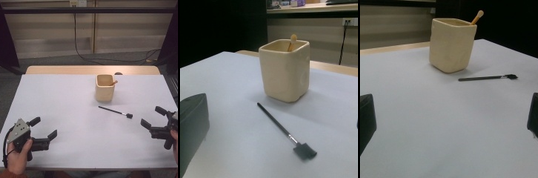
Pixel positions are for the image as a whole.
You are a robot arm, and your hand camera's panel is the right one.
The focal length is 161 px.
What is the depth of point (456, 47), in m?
0.347
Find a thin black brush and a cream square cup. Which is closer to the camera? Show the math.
Thin black brush: at (486, 78), depth ≈ 38.4 cm
Cream square cup: at (450, 44), depth ≈ 34.3 cm
Comparison: 34.3 < 38.4
Closer to the camera: cream square cup
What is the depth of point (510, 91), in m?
0.347
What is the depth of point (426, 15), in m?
1.717
